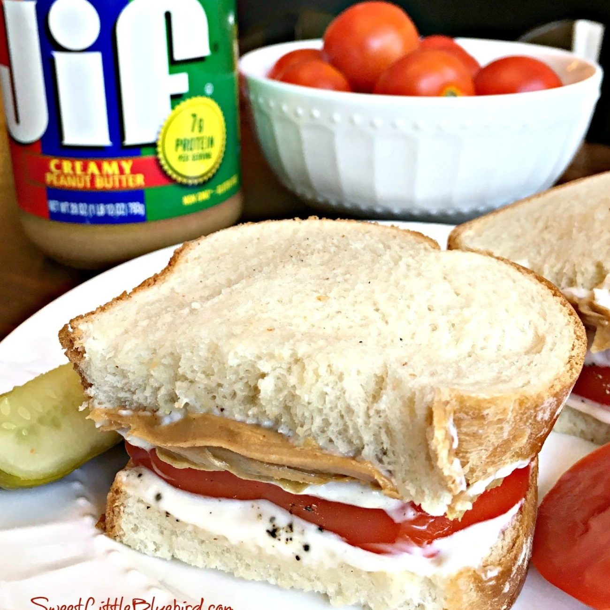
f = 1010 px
The width across the yellow protein badge @ (193, 141) works out to 3.1 cm.
At its longest, the white bread slice @ (346, 347) measures roughly 13.1 cm.
When the white ceramic bowl @ (420, 138) and the white bread slice @ (346, 347) are compared by camera distance, the farther is the white ceramic bowl.
Looking at the yellow protein badge @ (193, 141) and the tomato slice in sandwich @ (339, 512), what sits nearer the lens is the tomato slice in sandwich.
